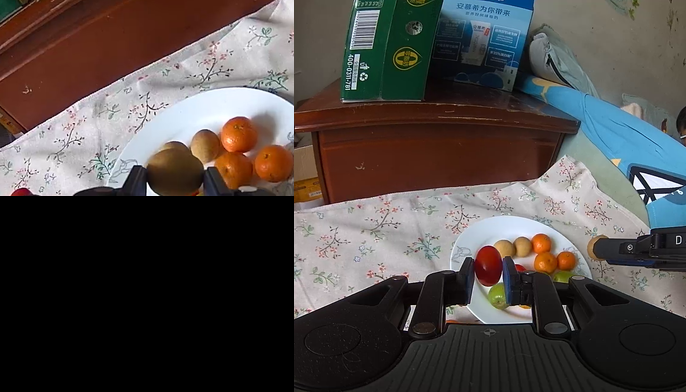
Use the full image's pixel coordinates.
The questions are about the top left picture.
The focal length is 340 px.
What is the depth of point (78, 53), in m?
0.406
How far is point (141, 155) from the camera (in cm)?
33.6
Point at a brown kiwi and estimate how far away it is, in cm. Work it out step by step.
Pixel: (175, 172)
Edge pixels: (156, 152), (193, 194)
Apparent size = √((193 - 156)² + (194 - 152)²) = 56 px
Actual size ≈ 2.4 cm
Depth = focal length × actual size / apparent size = 340 × 2.4 / 56 = 14.6 cm
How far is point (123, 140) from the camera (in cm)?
38.4
